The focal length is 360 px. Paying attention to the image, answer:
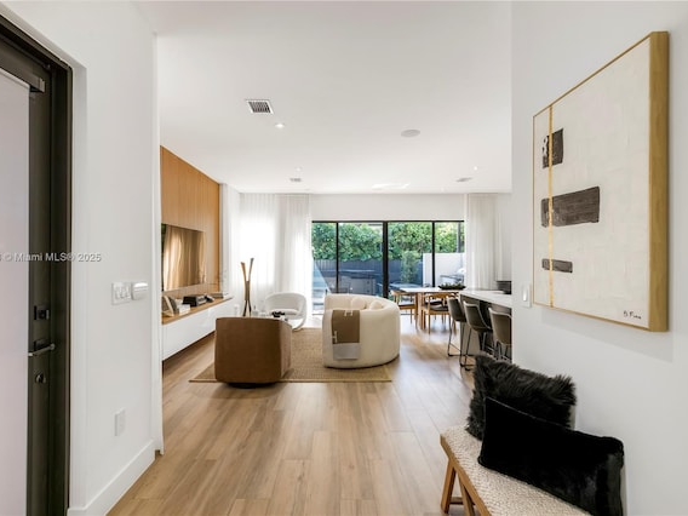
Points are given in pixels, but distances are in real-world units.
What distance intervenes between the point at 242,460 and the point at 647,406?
214 centimetres

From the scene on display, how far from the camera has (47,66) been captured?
61.1 inches

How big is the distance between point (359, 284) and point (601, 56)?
684 centimetres

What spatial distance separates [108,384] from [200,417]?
130 cm

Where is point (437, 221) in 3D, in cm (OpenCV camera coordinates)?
(206, -81, 804)

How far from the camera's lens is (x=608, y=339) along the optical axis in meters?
1.34

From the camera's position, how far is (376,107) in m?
3.35

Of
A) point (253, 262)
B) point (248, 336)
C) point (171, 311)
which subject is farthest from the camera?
point (253, 262)

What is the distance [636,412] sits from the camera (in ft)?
4.01

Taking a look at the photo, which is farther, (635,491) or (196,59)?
(196,59)

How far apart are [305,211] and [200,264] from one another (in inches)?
106

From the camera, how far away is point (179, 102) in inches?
125

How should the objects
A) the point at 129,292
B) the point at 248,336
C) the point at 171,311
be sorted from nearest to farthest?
the point at 129,292 → the point at 248,336 → the point at 171,311

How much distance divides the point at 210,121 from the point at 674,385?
3882 millimetres

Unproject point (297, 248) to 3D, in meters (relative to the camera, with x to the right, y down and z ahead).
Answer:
(-1.01, -0.19, 7.71)

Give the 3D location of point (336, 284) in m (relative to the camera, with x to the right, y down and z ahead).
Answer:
(-0.19, 0.58, 8.04)

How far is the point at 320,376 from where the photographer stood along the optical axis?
4.00 meters

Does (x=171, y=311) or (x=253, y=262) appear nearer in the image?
(x=171, y=311)

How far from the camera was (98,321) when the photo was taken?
174 centimetres

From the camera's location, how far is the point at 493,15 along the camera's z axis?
84.8 inches

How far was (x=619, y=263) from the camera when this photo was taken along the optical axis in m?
1.25

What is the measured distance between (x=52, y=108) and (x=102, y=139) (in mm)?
223

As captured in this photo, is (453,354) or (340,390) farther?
(453,354)
